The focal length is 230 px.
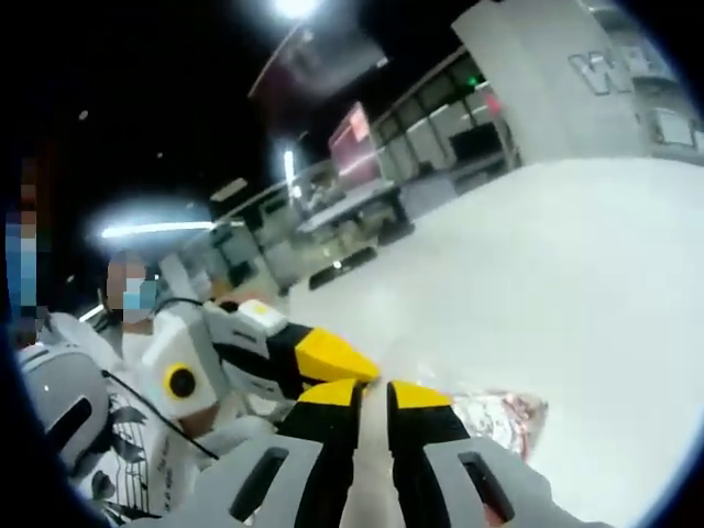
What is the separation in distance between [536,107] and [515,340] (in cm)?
270.6

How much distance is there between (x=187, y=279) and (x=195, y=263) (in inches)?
15.10

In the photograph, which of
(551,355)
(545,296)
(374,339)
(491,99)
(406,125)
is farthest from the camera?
(406,125)

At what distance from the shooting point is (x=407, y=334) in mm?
235

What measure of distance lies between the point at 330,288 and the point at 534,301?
1.218 ft

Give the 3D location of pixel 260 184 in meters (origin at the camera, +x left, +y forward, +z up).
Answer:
(2.021, 3.815, 1.668)

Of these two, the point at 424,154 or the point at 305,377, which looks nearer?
the point at 305,377

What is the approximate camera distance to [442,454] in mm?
48

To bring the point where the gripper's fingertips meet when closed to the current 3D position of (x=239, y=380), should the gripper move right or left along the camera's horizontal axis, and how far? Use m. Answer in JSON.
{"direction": "left", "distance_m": 0.117}

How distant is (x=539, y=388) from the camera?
111mm

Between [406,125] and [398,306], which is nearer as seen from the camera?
[398,306]

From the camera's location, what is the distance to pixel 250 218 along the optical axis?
3.861 m

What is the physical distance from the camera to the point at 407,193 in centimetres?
254.0

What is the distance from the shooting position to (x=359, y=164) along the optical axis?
0.654 meters

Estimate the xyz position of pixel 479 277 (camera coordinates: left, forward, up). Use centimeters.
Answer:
(-13.8, 26.8, -0.6)

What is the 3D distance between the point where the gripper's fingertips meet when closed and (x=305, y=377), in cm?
5.6

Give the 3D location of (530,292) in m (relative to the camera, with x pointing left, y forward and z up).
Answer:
(-0.166, 0.196, -0.019)

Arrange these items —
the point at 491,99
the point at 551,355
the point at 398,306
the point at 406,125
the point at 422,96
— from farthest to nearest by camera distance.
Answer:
1. the point at 406,125
2. the point at 422,96
3. the point at 491,99
4. the point at 398,306
5. the point at 551,355

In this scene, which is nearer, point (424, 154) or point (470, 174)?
point (470, 174)

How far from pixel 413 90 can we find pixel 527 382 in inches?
185.82

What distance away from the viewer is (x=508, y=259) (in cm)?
26.9

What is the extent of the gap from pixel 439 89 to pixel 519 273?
420.3cm

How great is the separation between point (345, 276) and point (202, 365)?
1.228ft

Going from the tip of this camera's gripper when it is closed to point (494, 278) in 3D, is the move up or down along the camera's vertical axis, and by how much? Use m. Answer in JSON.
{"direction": "up", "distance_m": 0.049}

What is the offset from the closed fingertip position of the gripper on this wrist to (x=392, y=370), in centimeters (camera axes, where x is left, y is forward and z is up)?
(-1.1, 7.1, -3.3)

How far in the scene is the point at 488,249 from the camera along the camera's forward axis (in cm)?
31.8

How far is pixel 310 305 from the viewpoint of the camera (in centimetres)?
43.0
